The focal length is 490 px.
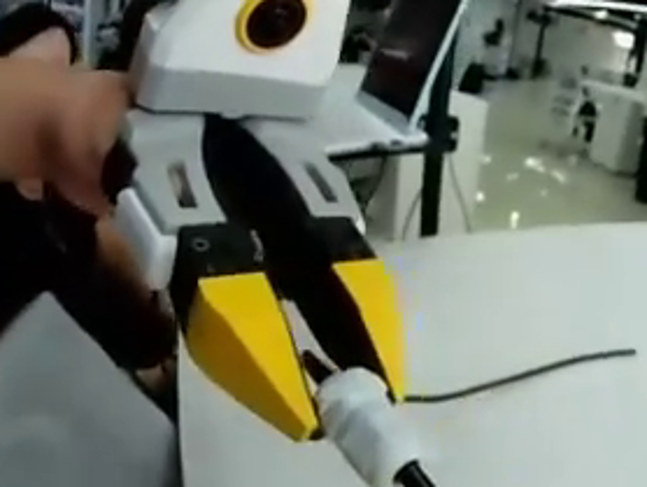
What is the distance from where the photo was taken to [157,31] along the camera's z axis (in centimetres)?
15.7

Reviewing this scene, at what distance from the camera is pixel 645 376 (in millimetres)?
398

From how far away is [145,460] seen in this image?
1.127 feet

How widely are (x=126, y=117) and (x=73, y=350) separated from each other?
23.3 centimetres

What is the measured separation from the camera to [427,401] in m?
0.395

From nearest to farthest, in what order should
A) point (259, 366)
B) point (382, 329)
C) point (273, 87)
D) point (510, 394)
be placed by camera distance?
point (259, 366)
point (382, 329)
point (273, 87)
point (510, 394)

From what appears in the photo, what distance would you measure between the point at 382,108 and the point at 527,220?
225.0 centimetres

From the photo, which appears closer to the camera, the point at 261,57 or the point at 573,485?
the point at 261,57

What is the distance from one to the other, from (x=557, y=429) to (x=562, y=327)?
0.534 ft

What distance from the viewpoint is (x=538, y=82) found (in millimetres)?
5036

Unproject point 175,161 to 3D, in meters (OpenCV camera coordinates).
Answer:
(-0.052, -0.030, 0.164)

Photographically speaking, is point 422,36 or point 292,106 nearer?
point 292,106

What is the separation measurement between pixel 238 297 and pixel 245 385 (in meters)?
0.023

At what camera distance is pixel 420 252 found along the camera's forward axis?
657mm

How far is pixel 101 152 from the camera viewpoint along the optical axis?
0.192 meters

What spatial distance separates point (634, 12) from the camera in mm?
4572

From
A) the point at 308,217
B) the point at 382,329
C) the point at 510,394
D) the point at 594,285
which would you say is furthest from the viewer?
the point at 594,285

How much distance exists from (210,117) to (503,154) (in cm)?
416.4

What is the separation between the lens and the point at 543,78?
507.1 centimetres

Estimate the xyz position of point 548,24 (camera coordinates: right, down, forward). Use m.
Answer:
(2.364, -2.765, 5.061)

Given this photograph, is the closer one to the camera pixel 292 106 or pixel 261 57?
pixel 261 57

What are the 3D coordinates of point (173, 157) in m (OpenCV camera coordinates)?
(-0.053, -0.031, 0.165)

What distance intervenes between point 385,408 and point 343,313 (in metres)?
0.040
